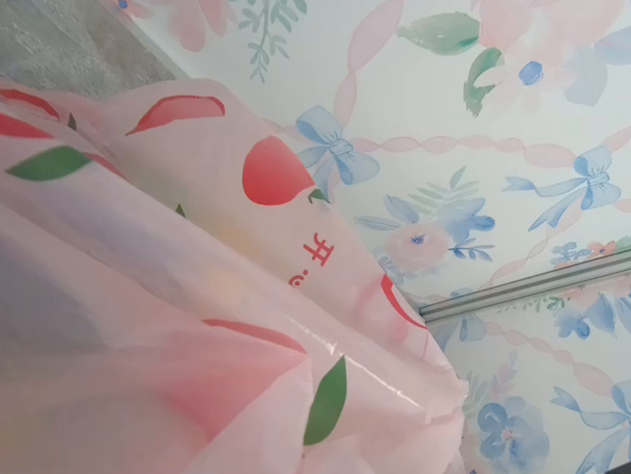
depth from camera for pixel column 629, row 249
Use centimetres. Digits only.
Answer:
78.0
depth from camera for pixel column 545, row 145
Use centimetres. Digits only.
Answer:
60.8
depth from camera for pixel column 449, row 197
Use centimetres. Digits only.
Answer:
69.9
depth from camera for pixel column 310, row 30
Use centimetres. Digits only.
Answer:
50.0
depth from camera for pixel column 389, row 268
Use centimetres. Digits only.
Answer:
87.0
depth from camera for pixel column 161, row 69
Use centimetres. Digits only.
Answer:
48.7
